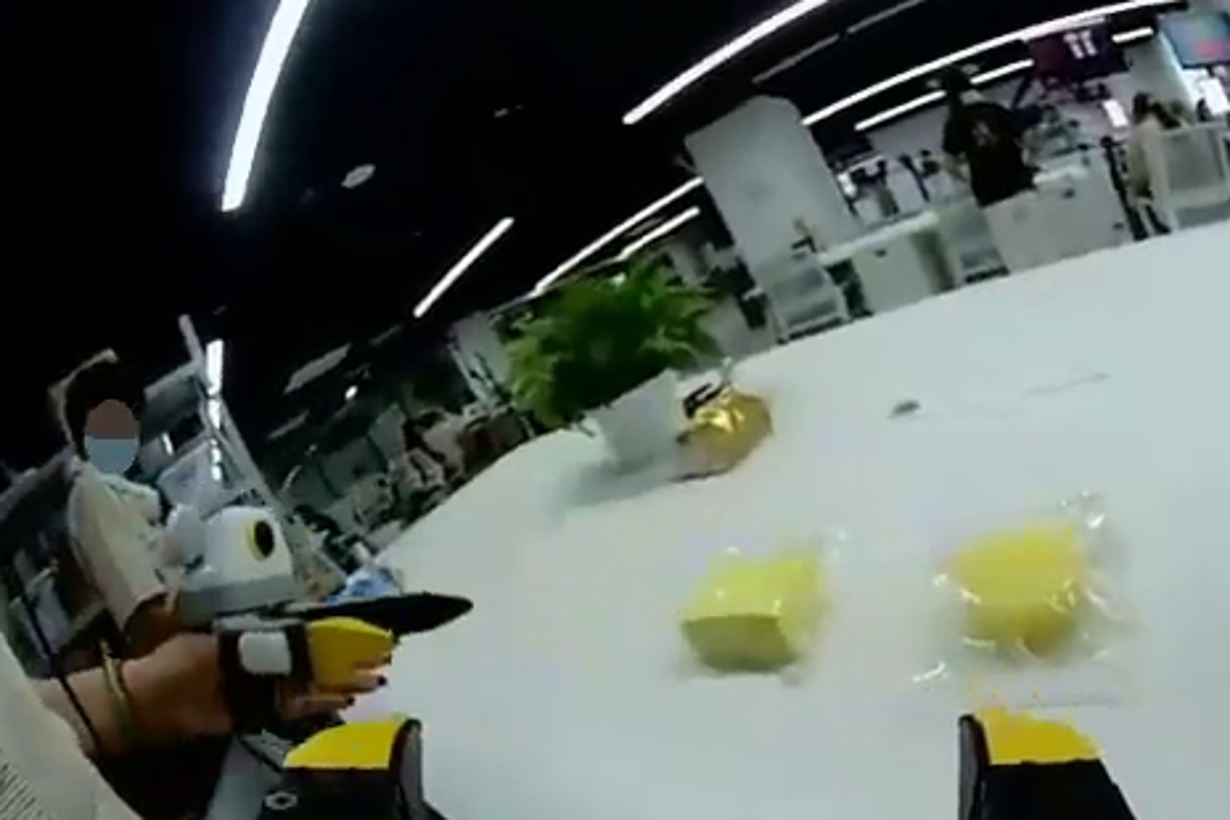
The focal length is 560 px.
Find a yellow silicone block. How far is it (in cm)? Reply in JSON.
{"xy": [752, 620], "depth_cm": 35.8}
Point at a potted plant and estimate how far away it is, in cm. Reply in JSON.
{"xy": [607, 342], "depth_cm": 84.6}
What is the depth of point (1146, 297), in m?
0.54
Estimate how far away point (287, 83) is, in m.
1.88
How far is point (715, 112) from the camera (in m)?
4.69
